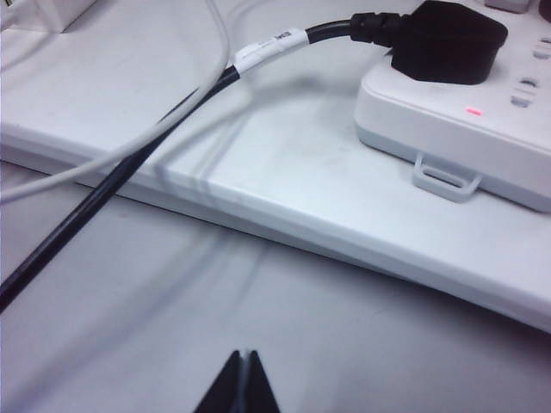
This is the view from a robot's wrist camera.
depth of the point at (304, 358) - 14.9cm.
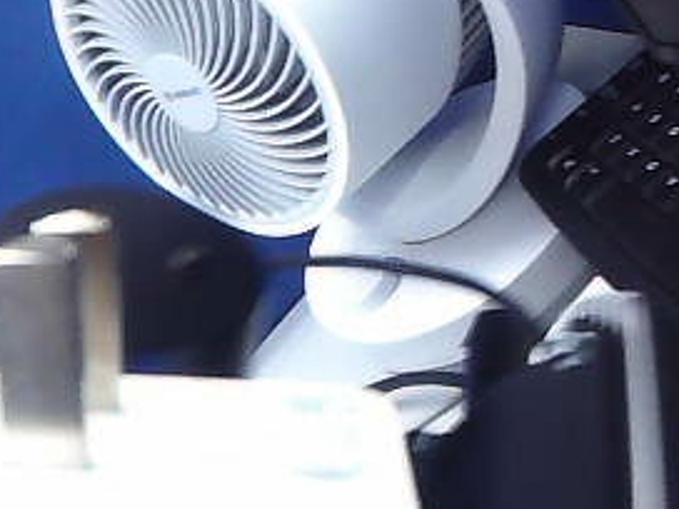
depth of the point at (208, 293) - 22.8cm.
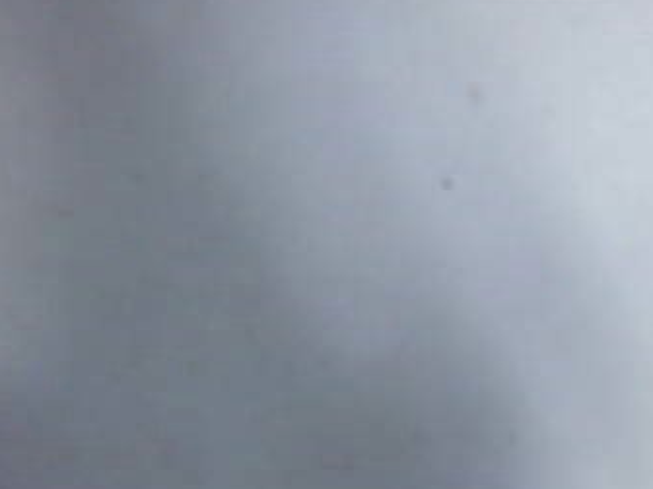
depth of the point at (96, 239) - 9.8cm.
